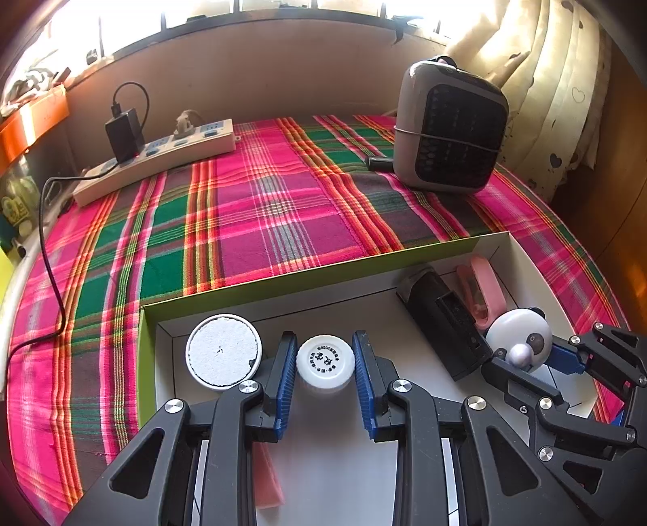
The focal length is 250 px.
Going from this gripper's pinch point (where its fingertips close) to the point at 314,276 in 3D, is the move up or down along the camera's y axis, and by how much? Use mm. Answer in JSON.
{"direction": "up", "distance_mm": 34}

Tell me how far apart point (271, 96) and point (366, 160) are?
271 mm

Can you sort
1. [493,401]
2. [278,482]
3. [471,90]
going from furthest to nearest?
[471,90], [493,401], [278,482]

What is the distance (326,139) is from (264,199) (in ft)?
0.530

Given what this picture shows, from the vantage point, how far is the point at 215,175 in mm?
235

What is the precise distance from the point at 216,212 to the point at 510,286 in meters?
0.248

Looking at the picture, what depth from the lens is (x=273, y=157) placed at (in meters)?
0.263

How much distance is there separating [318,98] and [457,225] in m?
0.376

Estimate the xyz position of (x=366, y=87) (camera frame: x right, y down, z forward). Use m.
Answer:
(0.087, -0.377, 0.392)

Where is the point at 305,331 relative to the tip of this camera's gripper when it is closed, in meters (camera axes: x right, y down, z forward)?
(-0.010, -0.004, 0.004)

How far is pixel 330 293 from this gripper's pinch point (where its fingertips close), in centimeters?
2.5

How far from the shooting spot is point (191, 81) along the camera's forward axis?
11.69 inches

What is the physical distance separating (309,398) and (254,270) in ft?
0.289

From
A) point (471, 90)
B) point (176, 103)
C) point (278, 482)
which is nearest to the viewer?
point (278, 482)

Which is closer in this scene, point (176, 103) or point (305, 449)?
point (305, 449)

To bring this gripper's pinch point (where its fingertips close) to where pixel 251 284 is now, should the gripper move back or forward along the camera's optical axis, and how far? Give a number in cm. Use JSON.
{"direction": "back", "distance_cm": 1.9}

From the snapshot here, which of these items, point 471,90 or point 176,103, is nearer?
point 471,90

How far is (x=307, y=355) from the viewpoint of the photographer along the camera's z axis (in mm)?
108

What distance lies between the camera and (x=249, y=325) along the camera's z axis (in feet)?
0.332

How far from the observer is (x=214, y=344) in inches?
3.70

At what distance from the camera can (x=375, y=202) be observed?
0.697 ft

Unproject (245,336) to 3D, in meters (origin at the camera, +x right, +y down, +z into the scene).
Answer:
(-0.032, 0.025, 0.097)

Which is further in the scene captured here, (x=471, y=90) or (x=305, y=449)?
(x=471, y=90)

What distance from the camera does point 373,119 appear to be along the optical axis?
381 mm

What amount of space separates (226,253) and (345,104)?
0.426 meters

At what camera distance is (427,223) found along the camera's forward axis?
0.655 ft

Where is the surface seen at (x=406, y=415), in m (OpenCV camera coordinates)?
(0.026, 0.044, 0.066)
